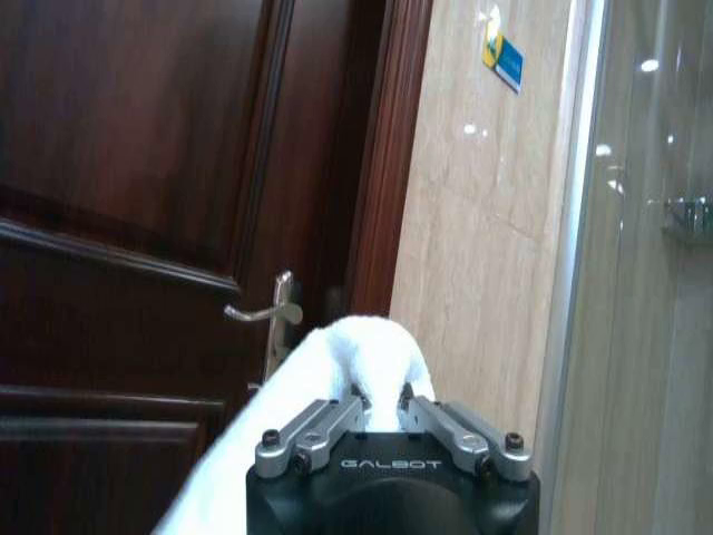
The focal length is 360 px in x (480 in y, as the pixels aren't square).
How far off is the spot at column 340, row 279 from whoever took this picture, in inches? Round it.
Estimated at 22 in.
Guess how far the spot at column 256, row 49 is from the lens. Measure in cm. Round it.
About 55 cm from the camera.
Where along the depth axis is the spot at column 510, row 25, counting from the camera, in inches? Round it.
I'd estimate 28 in.
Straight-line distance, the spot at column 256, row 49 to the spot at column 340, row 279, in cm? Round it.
That's roughly 29 cm.
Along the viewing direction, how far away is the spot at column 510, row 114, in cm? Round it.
Maybe 73 cm.
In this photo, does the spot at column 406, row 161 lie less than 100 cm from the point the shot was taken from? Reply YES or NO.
YES.
